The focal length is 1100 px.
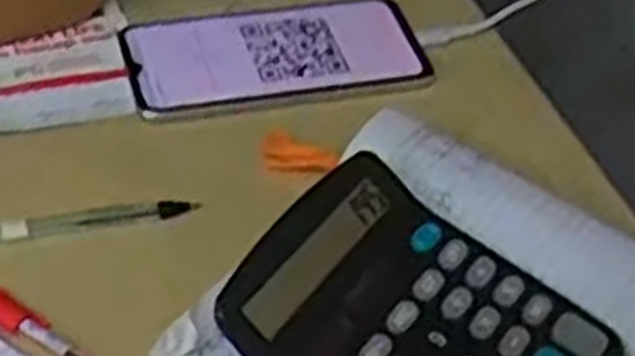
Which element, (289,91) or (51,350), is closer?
(51,350)

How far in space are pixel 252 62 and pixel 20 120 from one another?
125 millimetres

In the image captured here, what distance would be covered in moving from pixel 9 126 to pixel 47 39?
68 millimetres

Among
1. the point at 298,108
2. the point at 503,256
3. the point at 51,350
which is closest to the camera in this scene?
the point at 51,350

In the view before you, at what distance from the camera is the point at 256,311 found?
430mm

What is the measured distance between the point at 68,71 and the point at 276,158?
0.12 meters

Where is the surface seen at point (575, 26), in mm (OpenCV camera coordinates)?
(263, -155, 1152)

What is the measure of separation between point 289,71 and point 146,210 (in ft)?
0.41

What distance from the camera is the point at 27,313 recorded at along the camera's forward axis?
45.8 centimetres

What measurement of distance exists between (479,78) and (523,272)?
5.42 inches

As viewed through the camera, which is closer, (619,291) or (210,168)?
(619,291)

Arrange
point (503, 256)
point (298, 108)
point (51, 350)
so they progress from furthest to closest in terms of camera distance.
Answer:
point (298, 108) > point (503, 256) > point (51, 350)

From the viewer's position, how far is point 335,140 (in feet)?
1.77

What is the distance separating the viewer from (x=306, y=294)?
1.437 feet

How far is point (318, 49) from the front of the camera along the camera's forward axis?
596 mm

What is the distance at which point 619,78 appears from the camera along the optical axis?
1157 millimetres

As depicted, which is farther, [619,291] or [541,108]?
[541,108]

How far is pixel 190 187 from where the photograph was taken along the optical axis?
20.90 inches

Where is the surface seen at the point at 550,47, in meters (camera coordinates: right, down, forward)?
(0.249, -0.139, 1.206)

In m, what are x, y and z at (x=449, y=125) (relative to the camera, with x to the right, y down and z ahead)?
(0.070, -0.028, 0.590)

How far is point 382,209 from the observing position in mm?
481

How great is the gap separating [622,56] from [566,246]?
2.286 feet

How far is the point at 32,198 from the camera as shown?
1.699ft
